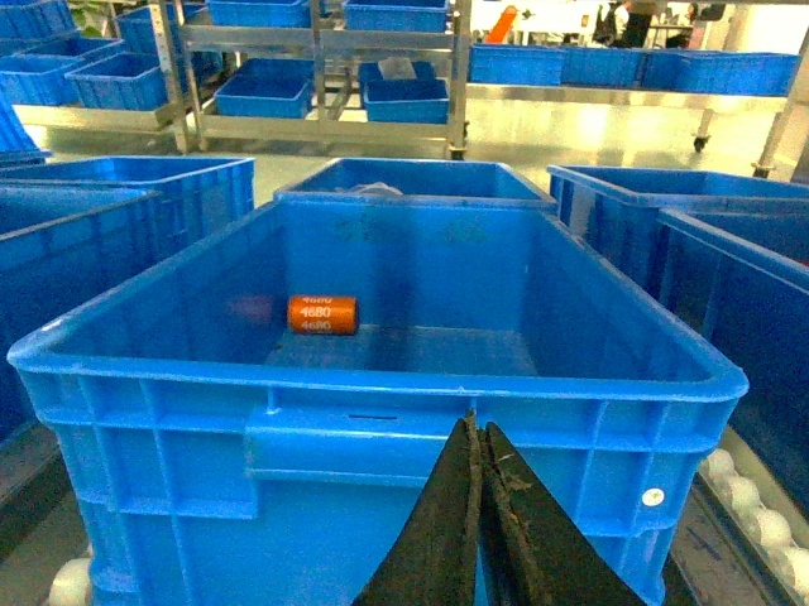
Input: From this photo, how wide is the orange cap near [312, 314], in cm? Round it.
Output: around 4 cm
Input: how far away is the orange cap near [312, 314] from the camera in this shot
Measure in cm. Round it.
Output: around 59 cm
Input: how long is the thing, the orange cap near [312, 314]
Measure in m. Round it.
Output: around 0.08 m
